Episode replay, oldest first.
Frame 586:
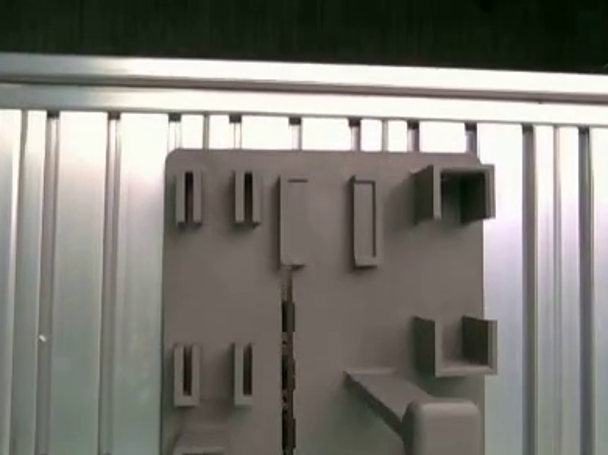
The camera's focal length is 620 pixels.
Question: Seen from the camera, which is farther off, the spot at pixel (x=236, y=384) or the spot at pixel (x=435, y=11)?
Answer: spot at pixel (x=435, y=11)

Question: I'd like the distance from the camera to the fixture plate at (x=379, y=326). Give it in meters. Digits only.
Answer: 0.402

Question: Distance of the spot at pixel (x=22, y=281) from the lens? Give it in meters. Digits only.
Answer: 0.380

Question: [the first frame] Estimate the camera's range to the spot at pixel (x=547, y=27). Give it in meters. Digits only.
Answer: 1.344

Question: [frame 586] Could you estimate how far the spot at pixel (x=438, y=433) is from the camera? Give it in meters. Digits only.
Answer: 0.262

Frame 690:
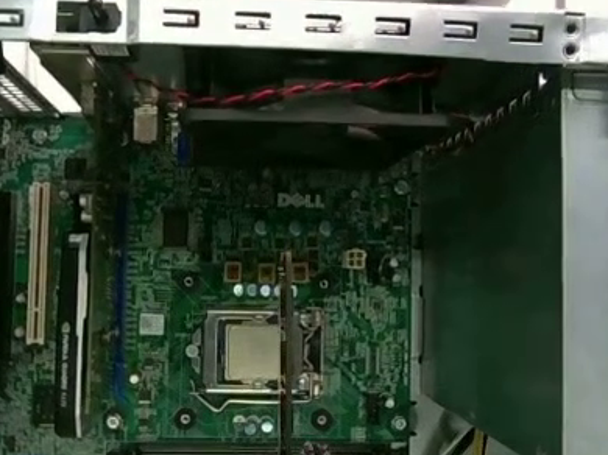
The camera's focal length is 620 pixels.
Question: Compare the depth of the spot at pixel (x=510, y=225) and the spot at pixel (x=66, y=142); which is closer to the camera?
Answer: spot at pixel (x=510, y=225)

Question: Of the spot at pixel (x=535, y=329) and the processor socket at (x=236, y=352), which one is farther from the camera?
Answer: processor socket at (x=236, y=352)

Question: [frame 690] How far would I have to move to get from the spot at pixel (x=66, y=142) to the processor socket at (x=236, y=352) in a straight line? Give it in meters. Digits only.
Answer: 0.149

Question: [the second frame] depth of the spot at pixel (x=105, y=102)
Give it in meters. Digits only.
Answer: 0.283

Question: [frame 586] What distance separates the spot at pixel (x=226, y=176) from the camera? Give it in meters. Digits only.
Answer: 0.396

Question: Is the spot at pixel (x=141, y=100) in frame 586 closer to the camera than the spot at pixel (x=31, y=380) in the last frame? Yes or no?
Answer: No

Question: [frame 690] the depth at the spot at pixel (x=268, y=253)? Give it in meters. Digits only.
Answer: 0.345

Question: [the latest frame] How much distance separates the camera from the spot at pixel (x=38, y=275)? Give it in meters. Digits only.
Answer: 0.312

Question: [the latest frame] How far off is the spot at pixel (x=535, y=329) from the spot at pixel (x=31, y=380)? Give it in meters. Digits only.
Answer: 0.252

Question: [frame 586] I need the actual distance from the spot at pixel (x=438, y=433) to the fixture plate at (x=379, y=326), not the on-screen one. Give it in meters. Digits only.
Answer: 0.142

